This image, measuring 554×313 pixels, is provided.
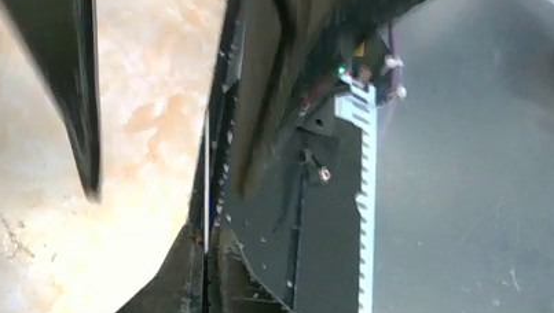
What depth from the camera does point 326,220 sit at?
0.420 metres

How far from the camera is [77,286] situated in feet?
1.000

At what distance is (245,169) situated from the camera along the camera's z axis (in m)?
0.190

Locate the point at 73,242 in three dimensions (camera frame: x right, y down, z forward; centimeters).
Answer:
(-11.1, 4.7, 31.2)

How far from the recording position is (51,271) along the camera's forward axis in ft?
0.981

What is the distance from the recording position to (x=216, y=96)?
16.24 inches

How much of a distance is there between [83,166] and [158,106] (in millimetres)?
211

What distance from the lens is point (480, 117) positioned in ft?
1.929

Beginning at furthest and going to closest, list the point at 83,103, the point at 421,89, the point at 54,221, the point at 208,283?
1. the point at 421,89
2. the point at 54,221
3. the point at 83,103
4. the point at 208,283

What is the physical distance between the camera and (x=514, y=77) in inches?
25.82

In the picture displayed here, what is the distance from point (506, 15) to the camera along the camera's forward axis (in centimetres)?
70.1

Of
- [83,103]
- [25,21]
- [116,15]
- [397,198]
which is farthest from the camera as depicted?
[397,198]

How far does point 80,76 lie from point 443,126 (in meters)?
0.448

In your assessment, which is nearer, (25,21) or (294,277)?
(25,21)

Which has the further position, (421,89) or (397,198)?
(421,89)

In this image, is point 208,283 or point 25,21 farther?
point 25,21

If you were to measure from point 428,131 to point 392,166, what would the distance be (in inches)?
2.66

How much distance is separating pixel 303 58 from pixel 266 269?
246mm

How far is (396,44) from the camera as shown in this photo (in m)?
0.554

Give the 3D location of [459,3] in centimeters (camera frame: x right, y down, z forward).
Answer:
(19.0, -16.1, 65.2)

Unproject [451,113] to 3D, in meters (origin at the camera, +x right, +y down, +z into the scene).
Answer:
(0.156, -0.039, 0.562)

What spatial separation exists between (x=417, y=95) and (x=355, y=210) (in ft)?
0.506

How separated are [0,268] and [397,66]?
1.231 ft
